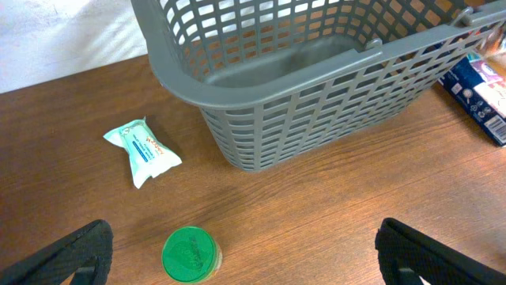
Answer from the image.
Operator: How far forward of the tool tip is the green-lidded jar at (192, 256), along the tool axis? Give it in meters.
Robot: ~0.150 m
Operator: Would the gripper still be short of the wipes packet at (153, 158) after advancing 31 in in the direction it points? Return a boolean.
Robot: false
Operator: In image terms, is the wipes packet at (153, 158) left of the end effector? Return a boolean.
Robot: true
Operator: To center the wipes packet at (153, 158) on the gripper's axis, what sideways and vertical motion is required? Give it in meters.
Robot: 0.171 m left / 0.146 m down
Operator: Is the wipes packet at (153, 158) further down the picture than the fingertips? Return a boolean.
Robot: false
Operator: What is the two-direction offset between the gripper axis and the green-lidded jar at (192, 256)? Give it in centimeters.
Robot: 7.5 cm left / 19.2 cm down
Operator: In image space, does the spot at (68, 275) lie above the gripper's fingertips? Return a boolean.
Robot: false
